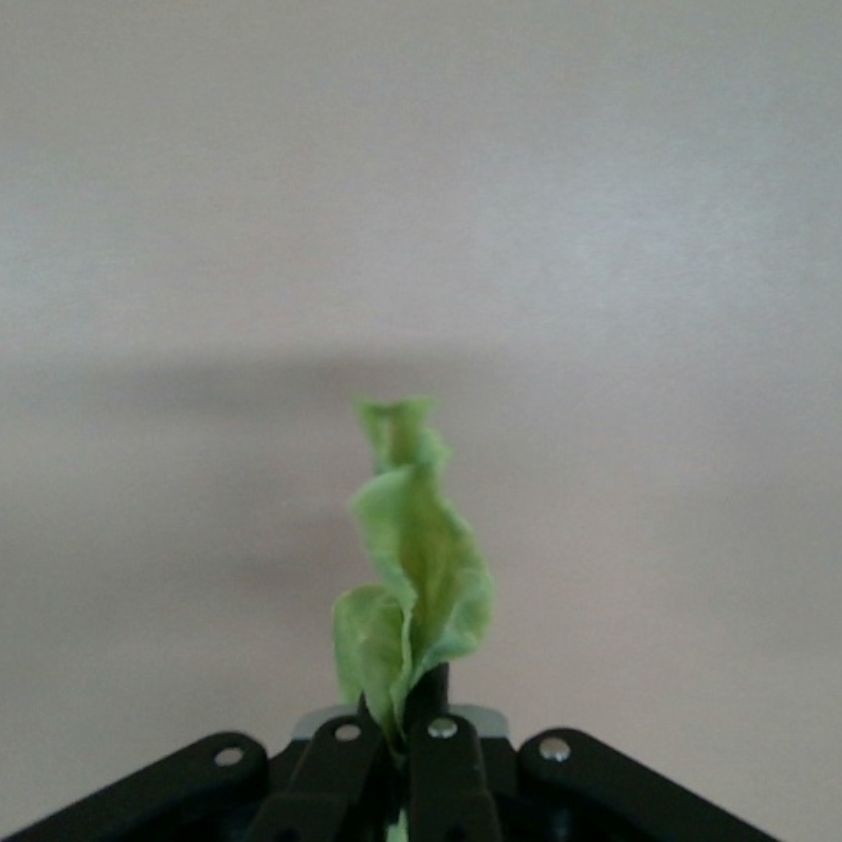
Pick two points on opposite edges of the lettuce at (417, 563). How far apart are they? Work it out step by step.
True size ≈ 6.3 cm
Edges: (396, 746), (434, 431)
Apparent size = √((434 - 396)² + (746 - 431)²) = 317 px
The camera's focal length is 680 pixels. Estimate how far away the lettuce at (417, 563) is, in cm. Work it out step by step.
Distance from the camera = focal length × true size / apparent size = 680 × 6.3 / 317 = 13.5 cm
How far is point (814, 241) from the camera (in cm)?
32.6
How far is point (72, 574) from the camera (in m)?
0.364
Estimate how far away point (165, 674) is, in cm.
37.3
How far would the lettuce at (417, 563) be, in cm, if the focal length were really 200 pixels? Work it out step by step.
Distance from the camera = focal length × true size / apparent size = 200 × 6.3 / 317 = 4.0 cm
